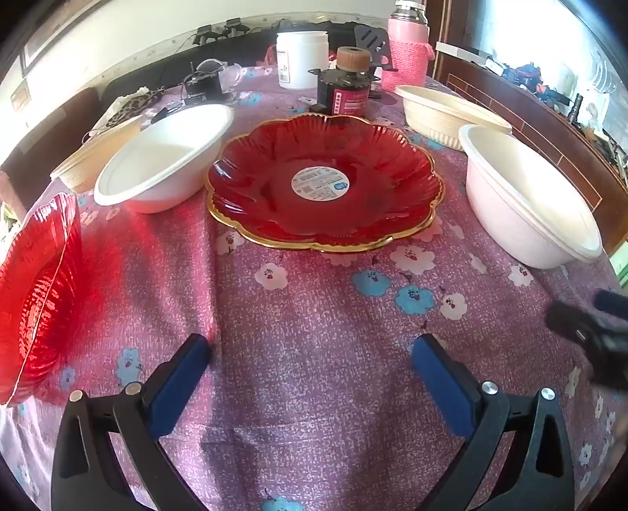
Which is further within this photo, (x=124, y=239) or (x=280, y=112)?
(x=280, y=112)

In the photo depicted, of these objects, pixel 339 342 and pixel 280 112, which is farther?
pixel 280 112

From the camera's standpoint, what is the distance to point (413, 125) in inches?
8.70

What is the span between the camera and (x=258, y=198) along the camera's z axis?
0.163m

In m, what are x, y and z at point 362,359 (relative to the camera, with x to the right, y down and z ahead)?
(0.024, 0.044, 0.105)

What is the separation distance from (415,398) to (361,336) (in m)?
0.041

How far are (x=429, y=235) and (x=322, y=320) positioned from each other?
9.1 cm

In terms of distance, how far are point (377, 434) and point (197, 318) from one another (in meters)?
0.105

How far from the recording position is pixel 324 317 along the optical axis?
11.7cm

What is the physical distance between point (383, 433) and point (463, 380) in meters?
0.045

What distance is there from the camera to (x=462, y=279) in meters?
0.127

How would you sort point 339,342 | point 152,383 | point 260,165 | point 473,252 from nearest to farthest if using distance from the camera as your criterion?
1. point 152,383
2. point 339,342
3. point 473,252
4. point 260,165

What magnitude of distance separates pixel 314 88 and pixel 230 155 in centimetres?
25.9

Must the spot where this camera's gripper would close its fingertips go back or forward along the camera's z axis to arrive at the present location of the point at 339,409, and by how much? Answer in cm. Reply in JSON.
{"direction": "back", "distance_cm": 3.8}

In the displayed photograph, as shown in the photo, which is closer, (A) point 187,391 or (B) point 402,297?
(A) point 187,391

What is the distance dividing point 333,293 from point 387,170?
0.116 meters

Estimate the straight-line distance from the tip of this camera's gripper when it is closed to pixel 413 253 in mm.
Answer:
75

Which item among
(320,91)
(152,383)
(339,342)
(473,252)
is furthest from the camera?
(320,91)

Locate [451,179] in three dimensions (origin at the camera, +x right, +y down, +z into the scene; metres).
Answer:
(0.124, -0.076, 0.180)

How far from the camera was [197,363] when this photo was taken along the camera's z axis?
0.090 meters

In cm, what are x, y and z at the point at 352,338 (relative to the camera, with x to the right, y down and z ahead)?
(1.9, 3.5, 11.1)

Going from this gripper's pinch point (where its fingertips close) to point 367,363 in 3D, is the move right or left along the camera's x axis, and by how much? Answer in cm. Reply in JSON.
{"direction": "right", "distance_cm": 2.6}

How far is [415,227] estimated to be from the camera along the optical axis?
113 millimetres

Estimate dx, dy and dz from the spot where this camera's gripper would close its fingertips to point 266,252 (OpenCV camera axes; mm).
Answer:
(-26, -42, 9)

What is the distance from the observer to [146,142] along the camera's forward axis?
0.571 ft

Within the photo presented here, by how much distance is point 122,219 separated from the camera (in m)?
0.161

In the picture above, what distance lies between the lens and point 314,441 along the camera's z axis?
8.4 cm
